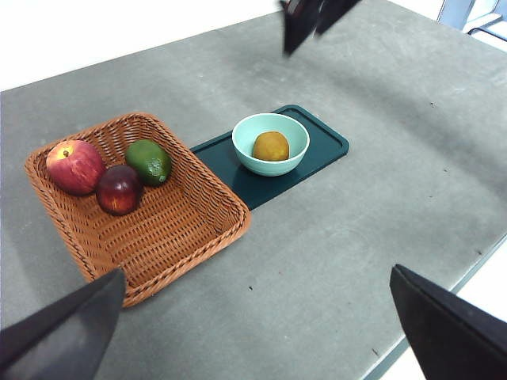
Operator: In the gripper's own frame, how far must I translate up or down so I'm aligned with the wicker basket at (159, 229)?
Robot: Go 15 cm down.
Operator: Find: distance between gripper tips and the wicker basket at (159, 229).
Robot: The wicker basket at (159, 229) is 39 cm away.
